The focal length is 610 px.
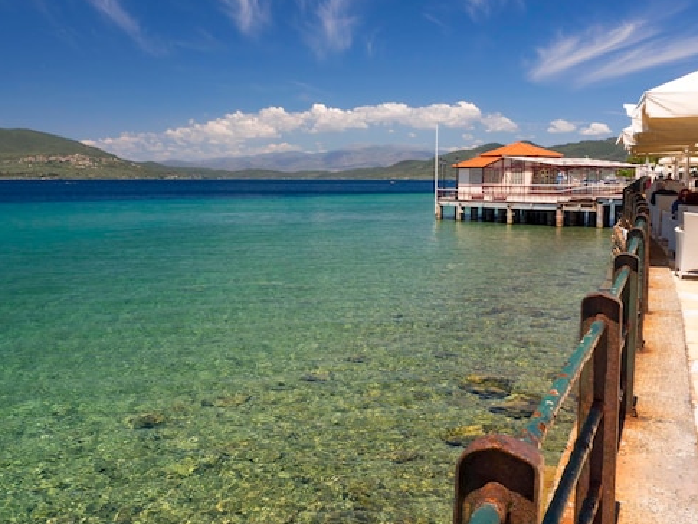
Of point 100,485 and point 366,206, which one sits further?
point 366,206

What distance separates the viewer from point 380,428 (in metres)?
6.63

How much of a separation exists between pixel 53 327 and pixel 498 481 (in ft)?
39.2

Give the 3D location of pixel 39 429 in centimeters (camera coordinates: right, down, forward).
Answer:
(-347, 189, 666)

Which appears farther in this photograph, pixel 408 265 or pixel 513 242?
pixel 513 242

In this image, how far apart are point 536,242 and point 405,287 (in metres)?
13.5

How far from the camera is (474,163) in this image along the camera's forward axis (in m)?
43.6

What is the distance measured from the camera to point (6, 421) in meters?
6.91

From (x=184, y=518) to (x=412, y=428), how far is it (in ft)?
8.62

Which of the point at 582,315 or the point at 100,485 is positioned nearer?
the point at 582,315

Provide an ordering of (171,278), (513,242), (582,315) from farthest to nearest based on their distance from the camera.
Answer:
(513,242) → (171,278) → (582,315)

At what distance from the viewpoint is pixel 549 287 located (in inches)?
603

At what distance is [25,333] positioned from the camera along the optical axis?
36.2 ft

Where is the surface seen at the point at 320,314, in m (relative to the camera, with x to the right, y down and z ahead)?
(-0.58, 1.05, 12.13)

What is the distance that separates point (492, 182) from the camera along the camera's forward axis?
43.4 meters

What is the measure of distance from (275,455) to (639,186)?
16388 millimetres

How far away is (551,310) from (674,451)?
9034mm

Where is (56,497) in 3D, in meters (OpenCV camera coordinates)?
(-2.60, 2.09, 5.30)

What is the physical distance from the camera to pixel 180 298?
1414 cm

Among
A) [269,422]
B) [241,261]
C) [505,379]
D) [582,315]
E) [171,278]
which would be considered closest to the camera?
[582,315]

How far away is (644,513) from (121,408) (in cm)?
595

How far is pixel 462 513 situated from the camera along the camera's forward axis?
125cm

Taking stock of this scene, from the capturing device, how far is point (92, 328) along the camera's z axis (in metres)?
11.3
